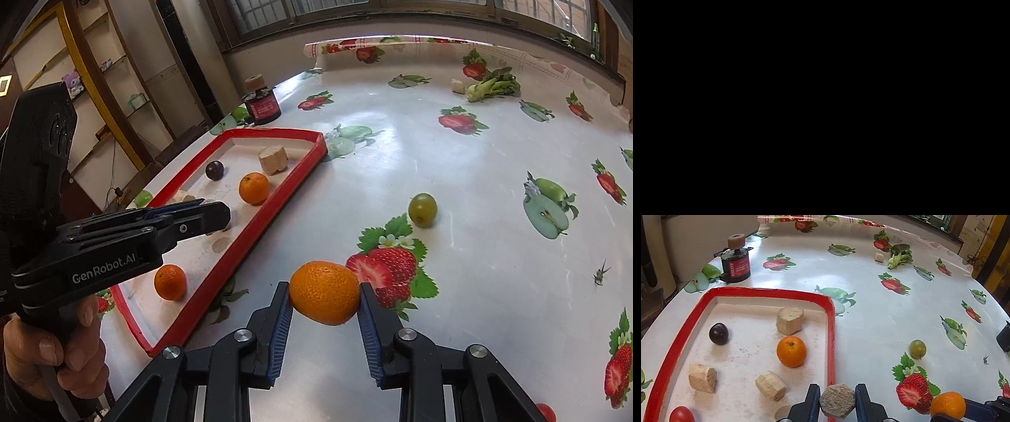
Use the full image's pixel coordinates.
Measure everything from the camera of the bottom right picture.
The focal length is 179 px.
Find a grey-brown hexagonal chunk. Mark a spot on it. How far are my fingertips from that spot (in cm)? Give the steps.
Where the fingertips would meet: at (836, 389), depth ≈ 13.1 cm
Grey-brown hexagonal chunk: at (837, 400), depth ≈ 11.1 cm
Forward = object depth − fingertip depth = 11.1 − 13.1 = -2.0 cm
Right of the fingertips ≈ 0.1 cm
Down from the fingertips ≈ 0.2 cm
Straight-line distance = √(forward² + right² + down²) = √((-2.0)² + 0.1² + 0.2²) = 2.0 cm
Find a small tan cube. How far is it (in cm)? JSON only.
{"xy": [878, 256], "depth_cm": 44.8}
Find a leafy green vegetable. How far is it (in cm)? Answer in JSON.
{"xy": [899, 256], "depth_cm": 45.5}
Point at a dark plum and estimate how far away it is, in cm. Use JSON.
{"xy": [719, 334], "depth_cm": 19.3}
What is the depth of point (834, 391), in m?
0.115
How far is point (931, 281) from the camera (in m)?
0.462
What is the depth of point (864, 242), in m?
0.526
